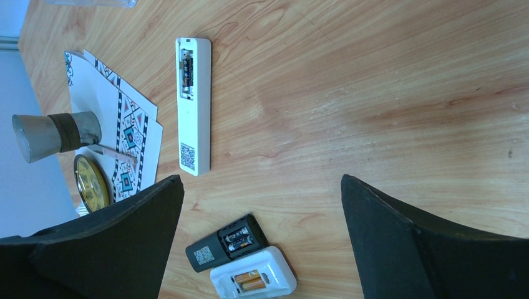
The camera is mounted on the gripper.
If paint floods the photo upward from the bottom, does the battery at pixel (234, 236) stay clear of it longer than the white remote?
A: yes
B: no
B

Would the battery at pixel (234, 236) have a bigger row number than the white remote in an image array where row 0 is the top?
A: yes
B: no
A

